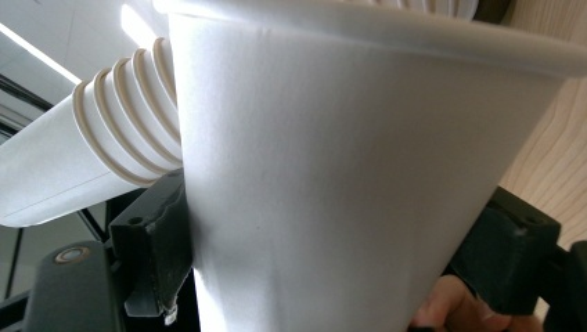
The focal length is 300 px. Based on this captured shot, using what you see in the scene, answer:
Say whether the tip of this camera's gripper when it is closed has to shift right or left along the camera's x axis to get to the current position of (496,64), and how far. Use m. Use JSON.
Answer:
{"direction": "right", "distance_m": 0.020}

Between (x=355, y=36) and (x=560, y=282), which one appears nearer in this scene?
(x=355, y=36)

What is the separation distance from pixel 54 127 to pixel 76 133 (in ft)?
0.061

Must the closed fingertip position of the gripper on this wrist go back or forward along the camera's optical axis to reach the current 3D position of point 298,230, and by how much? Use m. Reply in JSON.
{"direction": "back", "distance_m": 0.057}

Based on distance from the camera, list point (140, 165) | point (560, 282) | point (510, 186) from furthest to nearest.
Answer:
1. point (510, 186)
2. point (140, 165)
3. point (560, 282)

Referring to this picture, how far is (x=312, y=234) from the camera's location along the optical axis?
0.055 m

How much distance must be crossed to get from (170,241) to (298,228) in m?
0.034

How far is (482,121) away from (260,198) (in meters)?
0.039

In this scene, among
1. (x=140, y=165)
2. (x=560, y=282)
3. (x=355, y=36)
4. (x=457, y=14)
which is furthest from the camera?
(x=140, y=165)

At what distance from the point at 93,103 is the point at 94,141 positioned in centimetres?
2.4

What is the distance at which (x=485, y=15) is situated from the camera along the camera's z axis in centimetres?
17.4

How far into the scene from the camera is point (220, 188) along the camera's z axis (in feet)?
0.191

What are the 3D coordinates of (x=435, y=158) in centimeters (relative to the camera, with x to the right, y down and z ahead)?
(2.4, -0.1, 5.0)

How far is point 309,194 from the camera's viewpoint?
0.170 ft

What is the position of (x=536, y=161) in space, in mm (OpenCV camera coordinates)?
(172, -3, 210)

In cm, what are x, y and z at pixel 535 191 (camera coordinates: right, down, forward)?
(18.6, 2.0, 22.9)

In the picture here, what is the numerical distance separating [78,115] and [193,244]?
161 millimetres

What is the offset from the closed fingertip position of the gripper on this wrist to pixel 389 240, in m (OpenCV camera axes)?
(0.009, 0.007, -0.056)

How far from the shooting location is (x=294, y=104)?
0.150ft

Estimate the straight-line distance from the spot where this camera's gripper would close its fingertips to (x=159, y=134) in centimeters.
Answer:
12.0

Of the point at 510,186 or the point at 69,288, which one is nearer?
the point at 69,288

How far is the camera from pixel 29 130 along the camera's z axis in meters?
0.204

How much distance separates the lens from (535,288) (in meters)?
0.069

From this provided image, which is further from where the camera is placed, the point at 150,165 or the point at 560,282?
the point at 150,165

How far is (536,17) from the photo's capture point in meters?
0.154

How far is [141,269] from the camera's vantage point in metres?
0.065
